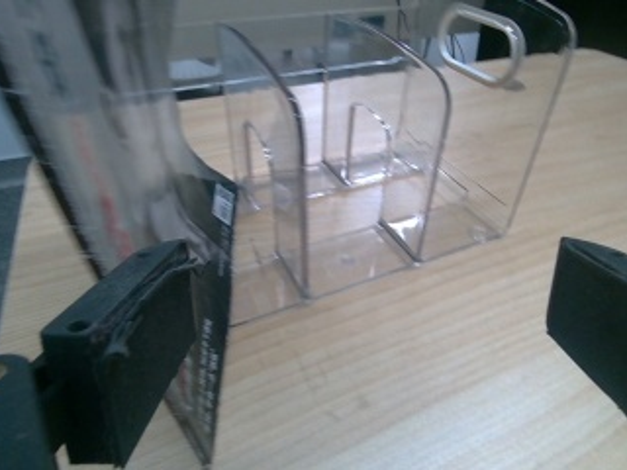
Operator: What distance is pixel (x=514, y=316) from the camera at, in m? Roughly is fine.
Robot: 0.25
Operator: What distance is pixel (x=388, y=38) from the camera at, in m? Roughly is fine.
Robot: 0.24
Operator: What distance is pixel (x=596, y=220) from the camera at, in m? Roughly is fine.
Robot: 0.32
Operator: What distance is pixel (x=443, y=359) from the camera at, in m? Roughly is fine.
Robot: 0.23
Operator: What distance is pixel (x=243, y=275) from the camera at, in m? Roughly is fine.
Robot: 0.27
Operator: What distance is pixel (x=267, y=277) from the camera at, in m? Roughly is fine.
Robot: 0.27
